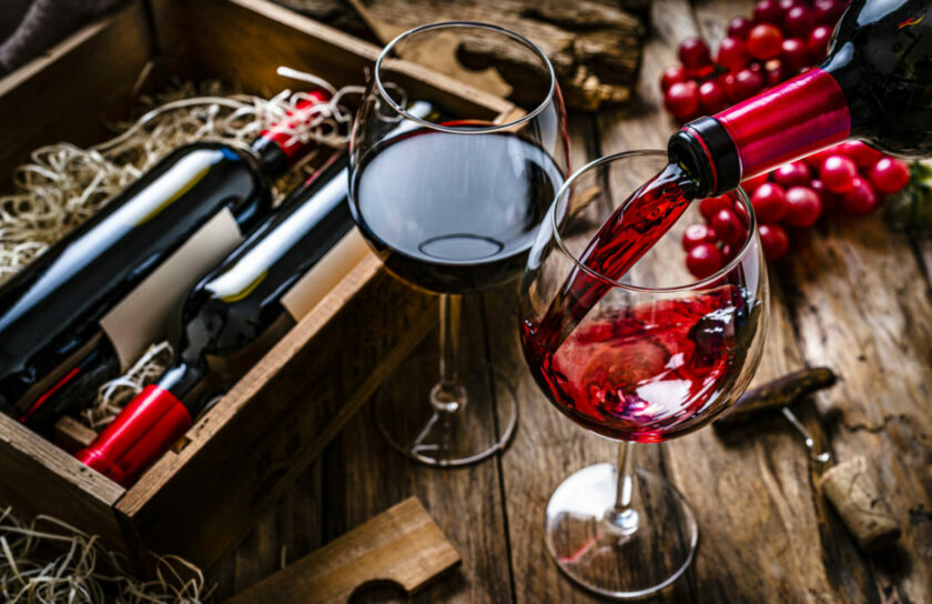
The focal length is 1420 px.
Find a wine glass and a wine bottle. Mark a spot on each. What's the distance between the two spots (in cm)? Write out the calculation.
Wine glass: pixel (453, 211), depth ≈ 61.2 cm
Wine bottle: pixel (240, 318), depth ≈ 63.6 cm
Difference in the image plane ≈ 10.6 cm
Depth difference = 63.6 - 61.2 = 2.4 cm
Straight-line distance = √(difference in the image plane² + depth difference²) = √(10.6² + 2.4²) = 10.9 cm
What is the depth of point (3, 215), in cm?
72.1
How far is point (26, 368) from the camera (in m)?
0.626
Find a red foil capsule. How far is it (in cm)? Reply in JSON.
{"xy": [788, 122], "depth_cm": 50.7}
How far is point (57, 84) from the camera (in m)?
0.738
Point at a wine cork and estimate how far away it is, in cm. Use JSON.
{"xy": [861, 504], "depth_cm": 65.6}
